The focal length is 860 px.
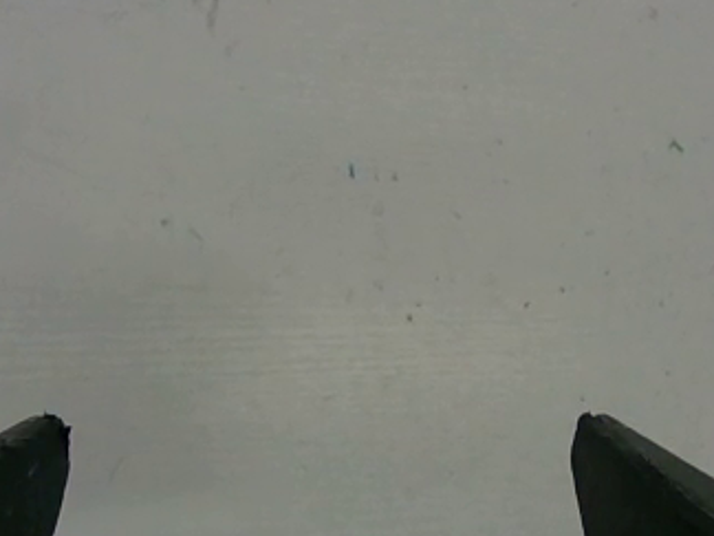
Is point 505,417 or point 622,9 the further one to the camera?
point 622,9

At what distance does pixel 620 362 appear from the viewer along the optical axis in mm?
363

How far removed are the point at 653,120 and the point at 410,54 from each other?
120 millimetres

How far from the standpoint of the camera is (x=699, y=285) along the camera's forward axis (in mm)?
383

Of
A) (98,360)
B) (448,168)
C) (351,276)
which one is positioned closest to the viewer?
(98,360)

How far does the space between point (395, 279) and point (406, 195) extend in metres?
0.036

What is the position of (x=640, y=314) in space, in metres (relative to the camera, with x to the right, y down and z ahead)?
(0.124, 0.020, 0.371)

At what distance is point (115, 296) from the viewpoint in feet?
1.029

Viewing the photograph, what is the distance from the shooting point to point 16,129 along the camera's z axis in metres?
0.318

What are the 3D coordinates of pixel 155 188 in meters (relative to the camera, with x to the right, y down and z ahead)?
(-0.076, -0.030, 0.327)

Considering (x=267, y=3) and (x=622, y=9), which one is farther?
(x=622, y=9)

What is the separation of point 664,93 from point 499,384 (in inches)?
6.54

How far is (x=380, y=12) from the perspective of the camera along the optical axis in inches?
14.61

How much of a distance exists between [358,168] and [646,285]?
13.8 centimetres

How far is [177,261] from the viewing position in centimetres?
32.3

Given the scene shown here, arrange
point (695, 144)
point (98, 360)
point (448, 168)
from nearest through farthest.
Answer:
point (98, 360) → point (448, 168) → point (695, 144)

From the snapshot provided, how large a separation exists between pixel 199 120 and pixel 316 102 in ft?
0.158

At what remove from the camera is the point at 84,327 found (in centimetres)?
30.8

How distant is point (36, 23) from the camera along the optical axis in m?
0.329

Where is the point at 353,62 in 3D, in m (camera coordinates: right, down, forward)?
(-0.001, -0.086, 0.362)

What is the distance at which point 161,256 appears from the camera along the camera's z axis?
12.65 inches

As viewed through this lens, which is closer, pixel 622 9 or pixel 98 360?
pixel 98 360
